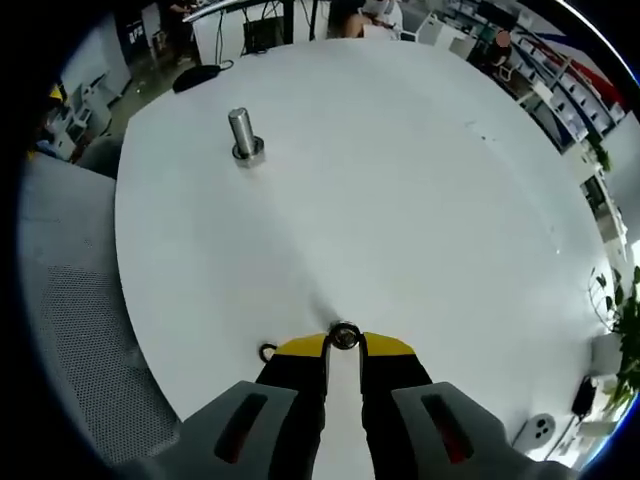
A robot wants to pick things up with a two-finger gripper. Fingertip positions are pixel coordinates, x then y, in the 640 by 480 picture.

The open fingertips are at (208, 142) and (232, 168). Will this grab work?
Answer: No

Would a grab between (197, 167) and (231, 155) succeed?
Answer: No

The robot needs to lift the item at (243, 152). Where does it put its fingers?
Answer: [[227, 136], [261, 135]]

